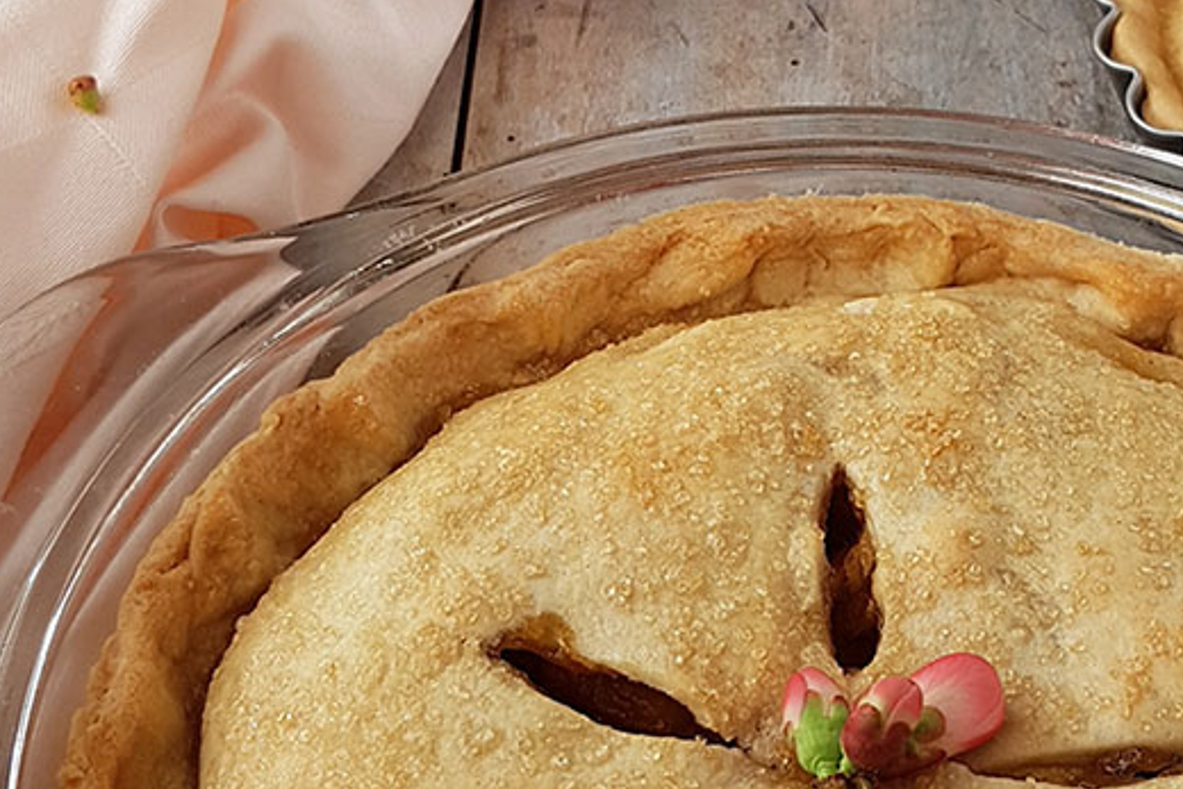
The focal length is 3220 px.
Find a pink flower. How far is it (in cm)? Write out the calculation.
Pixel: (892, 717)
Endpoints: (786, 733), (1004, 699)
Apparent size = √((1004 − 786)² + (733 − 699)²) = 221 px
Physical size ≈ 3.2 cm
Depth = focal length × physical size / apparent size = 3220 × 3.2 / 221 = 46.6 cm
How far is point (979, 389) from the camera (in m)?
0.513
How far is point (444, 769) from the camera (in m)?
0.476
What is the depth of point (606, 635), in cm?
49.0
